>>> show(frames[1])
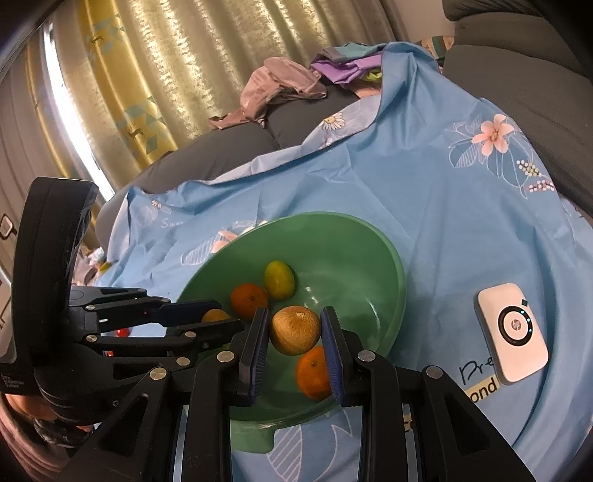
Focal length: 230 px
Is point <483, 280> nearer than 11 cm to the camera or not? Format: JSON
{"estimate": false}
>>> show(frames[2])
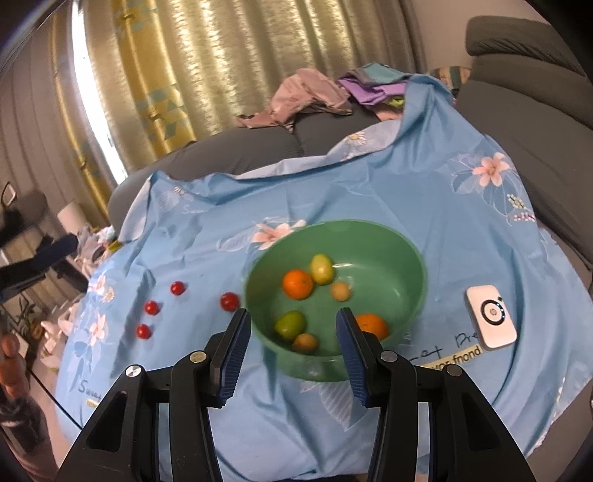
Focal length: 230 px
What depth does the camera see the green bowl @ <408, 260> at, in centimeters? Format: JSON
{"estimate_cm": 24.6}
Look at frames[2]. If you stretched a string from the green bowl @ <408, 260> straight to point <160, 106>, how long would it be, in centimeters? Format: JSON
{"estimate_cm": 120.3}
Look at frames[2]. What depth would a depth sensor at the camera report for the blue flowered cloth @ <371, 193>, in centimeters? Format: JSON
{"estimate_cm": 50.2}
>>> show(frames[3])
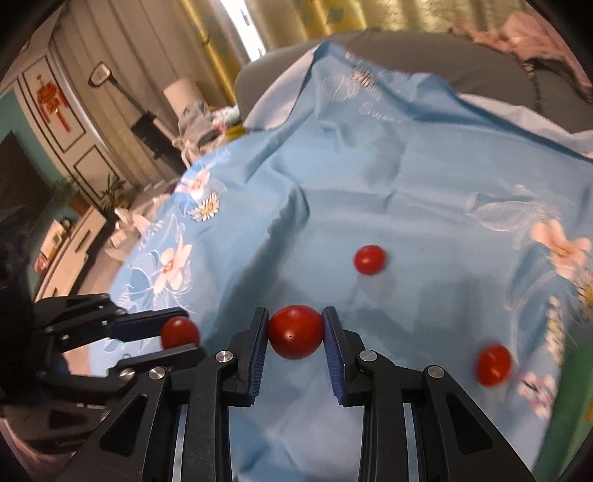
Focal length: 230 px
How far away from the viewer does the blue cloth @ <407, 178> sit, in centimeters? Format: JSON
{"estimate_cm": 22.8}
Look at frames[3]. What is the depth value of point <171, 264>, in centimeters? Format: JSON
{"estimate_cm": 29.4}
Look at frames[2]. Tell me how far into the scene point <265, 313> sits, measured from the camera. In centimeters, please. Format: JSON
{"estimate_cm": 28.1}
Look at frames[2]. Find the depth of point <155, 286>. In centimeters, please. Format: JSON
{"estimate_cm": 43.7}
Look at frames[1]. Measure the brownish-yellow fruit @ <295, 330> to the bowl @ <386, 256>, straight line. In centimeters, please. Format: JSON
{"estimate_cm": 9.4}
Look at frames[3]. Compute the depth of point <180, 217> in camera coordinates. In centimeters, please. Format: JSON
{"estimate_cm": 34.0}
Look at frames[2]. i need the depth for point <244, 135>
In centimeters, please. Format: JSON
{"estimate_cm": 65.0}
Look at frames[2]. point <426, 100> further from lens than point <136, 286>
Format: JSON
{"estimate": true}
